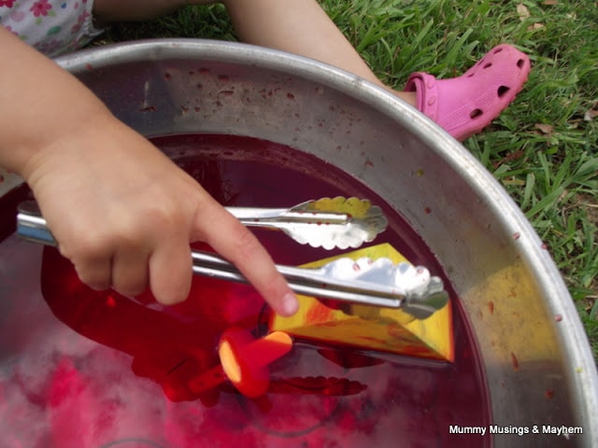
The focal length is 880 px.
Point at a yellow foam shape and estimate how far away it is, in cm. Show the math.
Location: (371, 320)
Opposite edges: (274, 313), (451, 335)
Apparent size = sqrt((451 - 274)**2 + (335 - 313)**2) = 178 px
True size ~ 10.8 cm
Depth = focal length * true size / apparent size = 880 * 10.8 / 178 = 53.4 cm
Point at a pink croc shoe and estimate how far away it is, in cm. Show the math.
Location: (472, 91)
Opposite edges: (424, 113), (530, 65)
Apparent size = sqrt((530 - 424)**2 + (113 - 65)**2) = 116 px
True size ~ 8.7 cm
Depth = focal length * true size / apparent size = 880 * 8.7 / 116 = 66.0 cm
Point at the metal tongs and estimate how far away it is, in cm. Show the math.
Location: (301, 279)
Opposite edges: (17, 227), (447, 298)
Apparent size = sqrt((447 - 17)**2 + (298 - 227)**2) = 436 px
True size ~ 22.7 cm
Depth = focal length * true size / apparent size = 880 * 22.7 / 436 = 45.8 cm
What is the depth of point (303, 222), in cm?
51.8
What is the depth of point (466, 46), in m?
0.732
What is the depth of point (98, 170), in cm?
44.9
